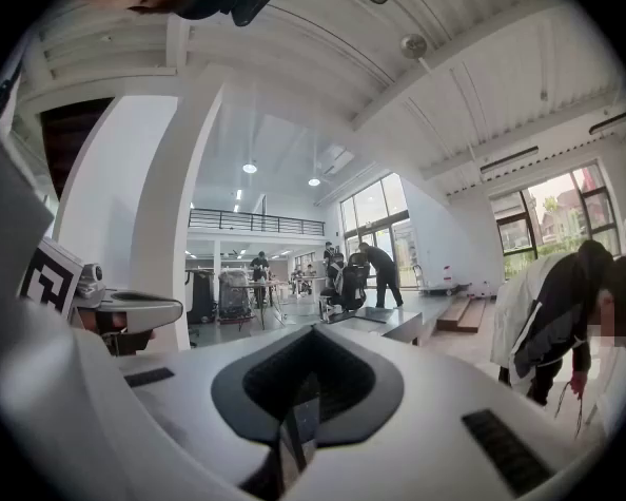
Point [231, 205] appears at a camera distance of 552 cm.
Measured from the camera, the farther of point [373, 173] and point [181, 289] is point [373, 173].
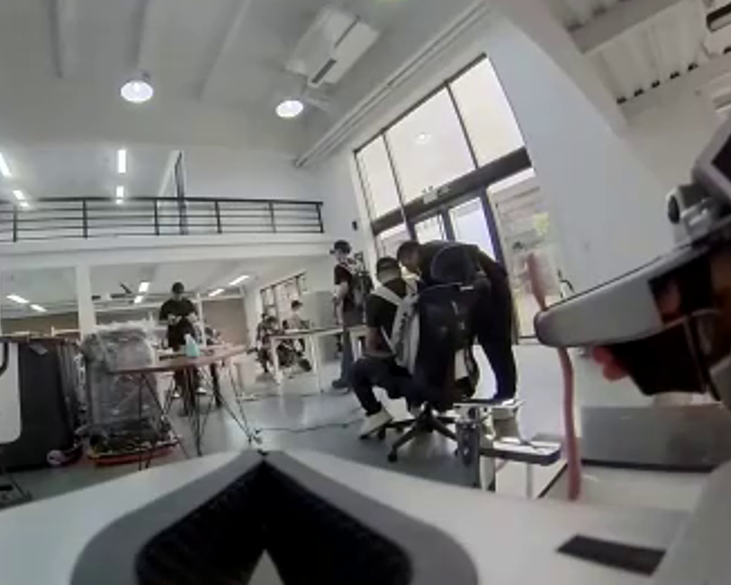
Point [501, 21] appears at a camera distance of 357 cm.
Measured from the camera, the farther of point [301, 113] and point [467, 72] is point [301, 113].
